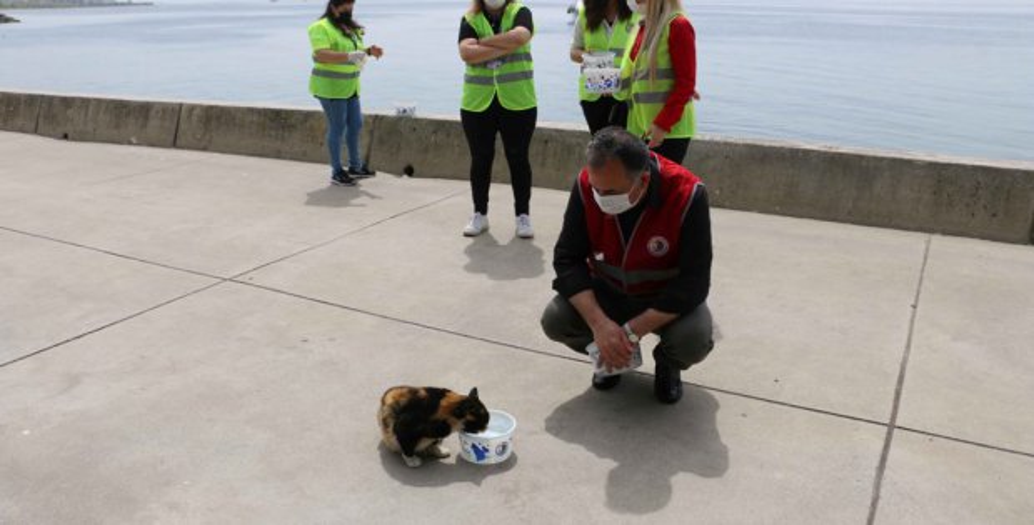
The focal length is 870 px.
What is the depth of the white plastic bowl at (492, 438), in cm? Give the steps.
Edge pixels: (458, 436), (513, 436)
Real size ≈ 20.3 cm
Size in the image = 513 - 458 = 55 px
Distance = focal length × real size / size in the image = 870 × 20.3 / 55 = 321.1 cm
